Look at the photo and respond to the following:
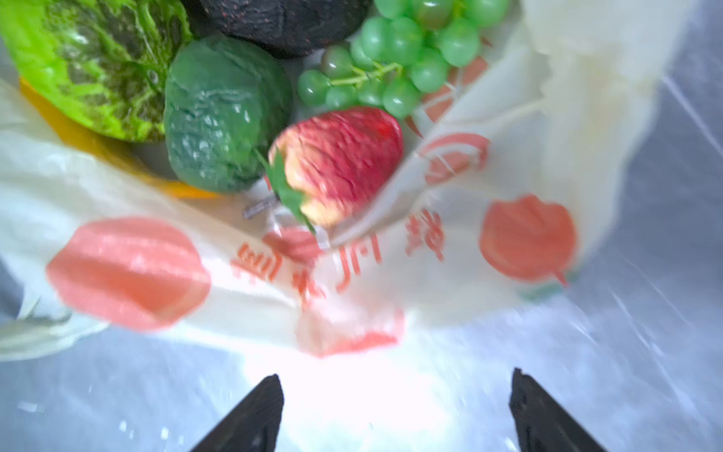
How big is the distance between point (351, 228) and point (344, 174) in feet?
0.092

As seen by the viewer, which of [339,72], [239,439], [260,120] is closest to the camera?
[239,439]

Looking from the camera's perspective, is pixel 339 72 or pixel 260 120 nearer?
pixel 260 120

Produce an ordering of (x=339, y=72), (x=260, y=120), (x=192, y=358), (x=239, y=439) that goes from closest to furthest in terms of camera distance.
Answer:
(x=239, y=439) → (x=260, y=120) → (x=339, y=72) → (x=192, y=358)

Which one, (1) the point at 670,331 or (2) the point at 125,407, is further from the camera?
(2) the point at 125,407

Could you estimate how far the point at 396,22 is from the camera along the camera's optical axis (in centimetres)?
13.5

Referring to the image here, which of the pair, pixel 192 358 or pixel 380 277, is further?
pixel 192 358

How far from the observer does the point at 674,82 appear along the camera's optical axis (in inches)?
5.76

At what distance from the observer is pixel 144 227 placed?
0.469ft

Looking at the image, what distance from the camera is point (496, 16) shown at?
0.124m

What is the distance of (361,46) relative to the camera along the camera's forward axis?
0.152 metres

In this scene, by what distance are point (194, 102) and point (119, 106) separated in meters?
0.042

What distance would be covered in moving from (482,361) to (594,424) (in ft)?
0.239

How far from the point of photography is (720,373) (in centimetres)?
14.1

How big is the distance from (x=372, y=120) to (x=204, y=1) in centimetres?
9.5

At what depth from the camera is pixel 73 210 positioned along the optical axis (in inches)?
5.50

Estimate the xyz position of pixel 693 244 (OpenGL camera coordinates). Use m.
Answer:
(0.193, -0.010, -0.144)

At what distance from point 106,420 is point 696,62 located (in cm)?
41.4

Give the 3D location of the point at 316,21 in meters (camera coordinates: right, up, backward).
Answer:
(-0.021, 0.096, -0.146)

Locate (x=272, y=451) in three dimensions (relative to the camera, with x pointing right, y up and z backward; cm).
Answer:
(-2.7, -6.5, -9.2)

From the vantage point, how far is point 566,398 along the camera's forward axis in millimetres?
155

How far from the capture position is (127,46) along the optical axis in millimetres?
140

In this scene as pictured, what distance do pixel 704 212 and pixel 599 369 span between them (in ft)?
0.346
